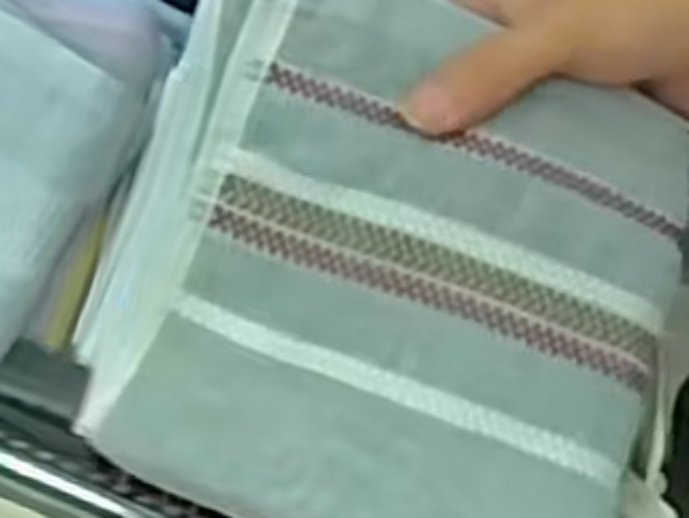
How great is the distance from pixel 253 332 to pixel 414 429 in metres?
0.061

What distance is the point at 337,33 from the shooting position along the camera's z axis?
0.474 m

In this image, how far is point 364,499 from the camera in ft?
1.501

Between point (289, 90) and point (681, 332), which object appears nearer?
point (289, 90)

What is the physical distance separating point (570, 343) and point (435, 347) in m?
0.042

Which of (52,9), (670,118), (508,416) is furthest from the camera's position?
(52,9)

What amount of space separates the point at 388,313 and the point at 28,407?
54.0 cm

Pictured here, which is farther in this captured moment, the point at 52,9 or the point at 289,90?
the point at 52,9

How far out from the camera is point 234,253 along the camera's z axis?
47.7 centimetres

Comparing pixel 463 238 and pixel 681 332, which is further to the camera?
pixel 681 332

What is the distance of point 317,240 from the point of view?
472mm

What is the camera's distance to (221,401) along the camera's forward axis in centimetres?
47.7

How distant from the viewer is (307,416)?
1.545 ft

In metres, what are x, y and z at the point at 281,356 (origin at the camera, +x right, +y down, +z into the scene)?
(-0.020, 0.031, 0.477)

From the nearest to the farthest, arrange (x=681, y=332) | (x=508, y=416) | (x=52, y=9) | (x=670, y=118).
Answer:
(x=508, y=416)
(x=670, y=118)
(x=52, y=9)
(x=681, y=332)

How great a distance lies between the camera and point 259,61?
0.473 m

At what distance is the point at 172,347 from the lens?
1.572 feet

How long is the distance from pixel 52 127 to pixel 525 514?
1.188 ft

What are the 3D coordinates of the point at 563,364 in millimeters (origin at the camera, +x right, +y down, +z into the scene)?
(68, 33, 461)

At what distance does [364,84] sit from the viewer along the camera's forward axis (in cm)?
47.5

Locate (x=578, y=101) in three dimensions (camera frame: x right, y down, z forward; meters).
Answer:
(0.078, -0.053, 0.491)

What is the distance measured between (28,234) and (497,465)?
34.4 centimetres

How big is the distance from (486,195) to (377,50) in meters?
0.059
